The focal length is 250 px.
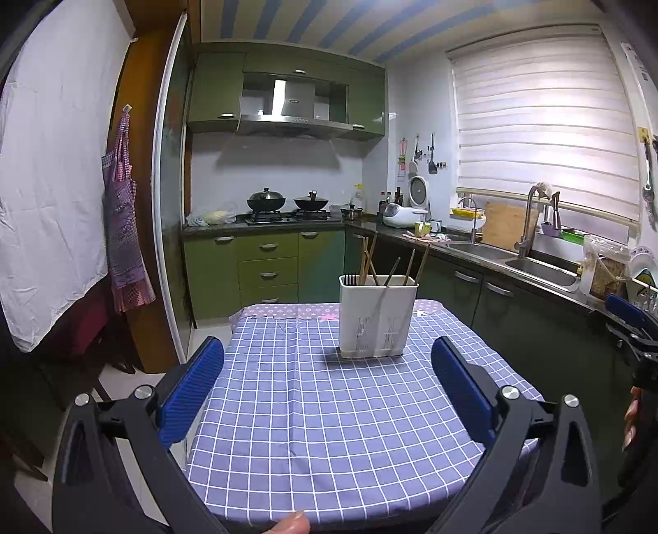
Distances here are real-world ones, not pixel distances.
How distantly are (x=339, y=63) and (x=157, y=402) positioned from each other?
8.399 feet

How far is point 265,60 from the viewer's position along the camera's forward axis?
152.7 centimetres

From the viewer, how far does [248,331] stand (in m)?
0.572

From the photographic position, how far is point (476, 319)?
963 millimetres

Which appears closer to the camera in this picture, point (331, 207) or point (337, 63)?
point (337, 63)

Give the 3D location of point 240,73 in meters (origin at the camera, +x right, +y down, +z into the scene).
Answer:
(-0.692, -1.576, 1.498)

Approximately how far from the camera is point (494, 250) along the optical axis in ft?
3.998

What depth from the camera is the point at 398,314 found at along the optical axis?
1.514ft

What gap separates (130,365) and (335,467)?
5.350 feet

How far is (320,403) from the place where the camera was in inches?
14.40

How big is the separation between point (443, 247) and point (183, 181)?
6.158 ft

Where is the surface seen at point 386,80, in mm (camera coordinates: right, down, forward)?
(588, -1867, 1943)

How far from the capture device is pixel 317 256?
204.4 cm

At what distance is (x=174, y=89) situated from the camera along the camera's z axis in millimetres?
1067

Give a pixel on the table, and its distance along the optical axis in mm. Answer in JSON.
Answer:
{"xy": [329, 431], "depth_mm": 310}

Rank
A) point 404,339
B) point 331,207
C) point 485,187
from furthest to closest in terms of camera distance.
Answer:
point 331,207 > point 485,187 > point 404,339

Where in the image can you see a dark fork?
[350, 279]

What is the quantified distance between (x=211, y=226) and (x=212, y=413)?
1.667 meters

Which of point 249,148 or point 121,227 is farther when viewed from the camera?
point 249,148
